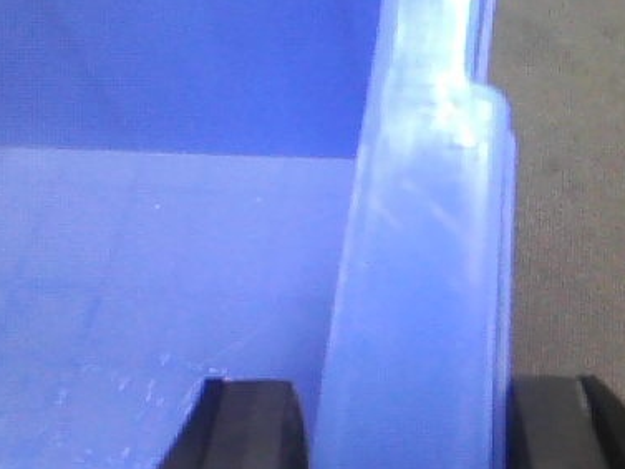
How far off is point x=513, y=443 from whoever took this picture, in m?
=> 0.100 m
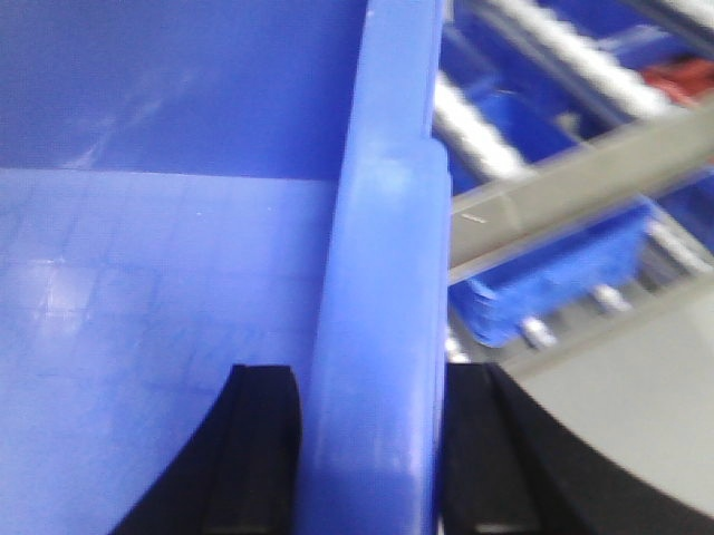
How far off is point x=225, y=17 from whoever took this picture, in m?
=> 0.237 m
